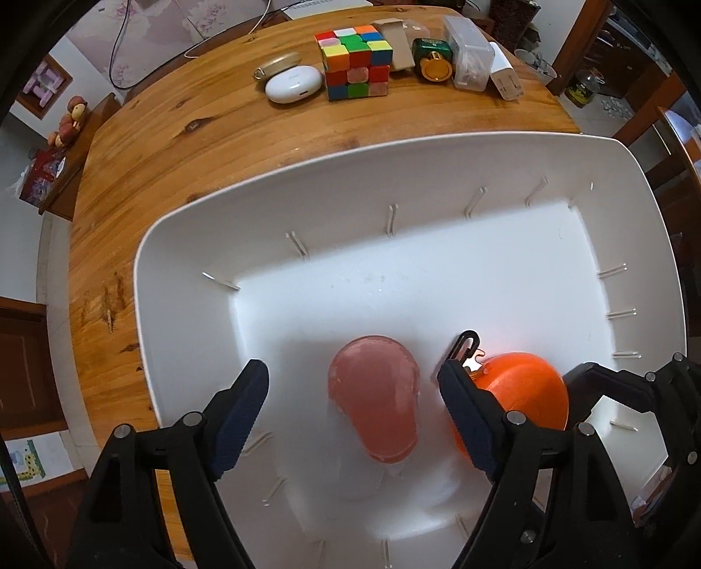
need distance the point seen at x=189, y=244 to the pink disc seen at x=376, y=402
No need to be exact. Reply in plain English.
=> roughly 13cm
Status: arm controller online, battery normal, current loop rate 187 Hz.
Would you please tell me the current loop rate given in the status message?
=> The current loop rate is 187 Hz.
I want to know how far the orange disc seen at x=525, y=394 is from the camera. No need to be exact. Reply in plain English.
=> It's 12cm away.
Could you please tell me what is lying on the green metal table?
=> The table is brown wood, not green metal.
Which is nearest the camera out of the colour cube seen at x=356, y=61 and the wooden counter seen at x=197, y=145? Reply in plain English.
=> Pretty sure it's the colour cube.
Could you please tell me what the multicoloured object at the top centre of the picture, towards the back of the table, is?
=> A puzzle cube
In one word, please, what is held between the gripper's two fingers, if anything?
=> Nothing
